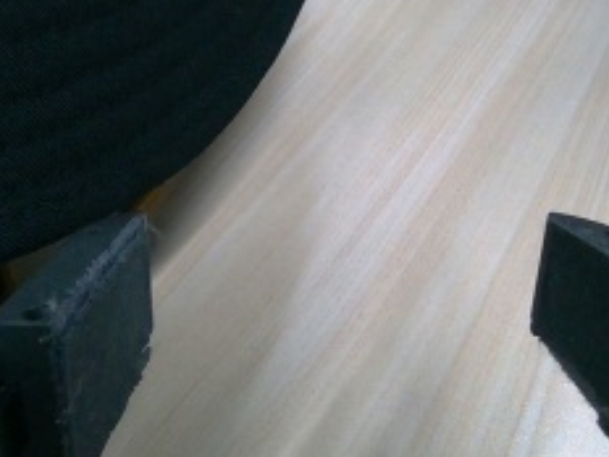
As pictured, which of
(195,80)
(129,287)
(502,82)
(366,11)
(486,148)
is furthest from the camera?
(366,11)

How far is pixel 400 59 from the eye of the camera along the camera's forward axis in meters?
0.246

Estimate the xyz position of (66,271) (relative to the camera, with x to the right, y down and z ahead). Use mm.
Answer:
(-32, 6, 76)

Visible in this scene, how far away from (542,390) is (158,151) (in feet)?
0.394

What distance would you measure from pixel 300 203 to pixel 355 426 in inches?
3.06

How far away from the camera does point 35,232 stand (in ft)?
0.377

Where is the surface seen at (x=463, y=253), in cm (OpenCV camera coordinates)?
(5.1, 0.8, 18.4)

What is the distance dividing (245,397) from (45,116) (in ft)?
0.293

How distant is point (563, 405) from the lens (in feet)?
0.508

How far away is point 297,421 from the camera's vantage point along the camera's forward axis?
0.154 metres

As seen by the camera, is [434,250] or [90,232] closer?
[90,232]

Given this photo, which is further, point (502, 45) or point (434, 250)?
point (502, 45)

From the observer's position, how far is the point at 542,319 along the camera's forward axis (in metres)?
0.101

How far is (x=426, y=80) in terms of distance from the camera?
0.775ft

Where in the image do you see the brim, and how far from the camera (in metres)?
(1, 66), 0.106 metres

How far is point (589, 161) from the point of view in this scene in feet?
0.681

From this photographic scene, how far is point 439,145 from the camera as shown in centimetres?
21.3

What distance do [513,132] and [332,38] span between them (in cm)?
9.1
